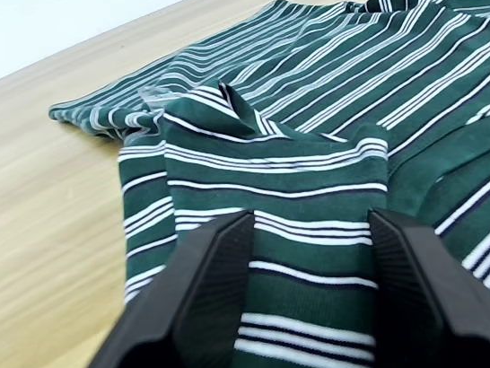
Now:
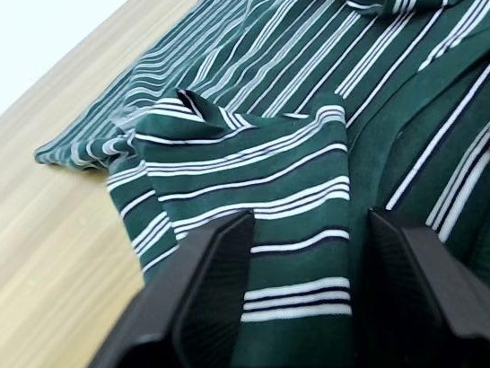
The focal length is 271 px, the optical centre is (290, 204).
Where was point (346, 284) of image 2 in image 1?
moved
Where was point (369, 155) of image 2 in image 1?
moved
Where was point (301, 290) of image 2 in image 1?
moved
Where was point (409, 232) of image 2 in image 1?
on the gripper
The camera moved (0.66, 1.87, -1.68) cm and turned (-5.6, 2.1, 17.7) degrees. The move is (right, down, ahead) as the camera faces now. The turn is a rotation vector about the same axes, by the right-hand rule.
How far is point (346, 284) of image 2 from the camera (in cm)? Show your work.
Same point in image 1: it moved, so can't triangulate
Estimated depth ≈ 7.9 cm
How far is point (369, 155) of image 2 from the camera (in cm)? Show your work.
Same point in image 1: it moved, so can't triangulate
Estimated depth ≈ 10.7 cm
